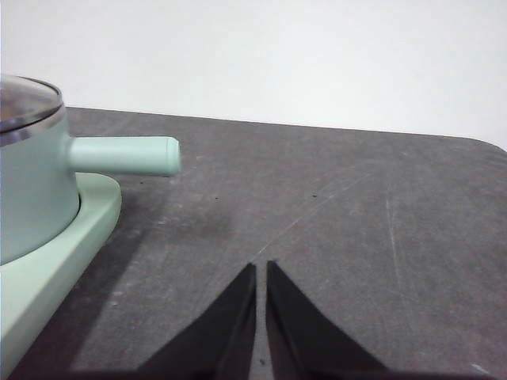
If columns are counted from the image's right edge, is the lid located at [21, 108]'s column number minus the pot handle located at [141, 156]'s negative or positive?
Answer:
positive
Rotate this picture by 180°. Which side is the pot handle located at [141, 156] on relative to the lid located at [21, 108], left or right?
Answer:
left
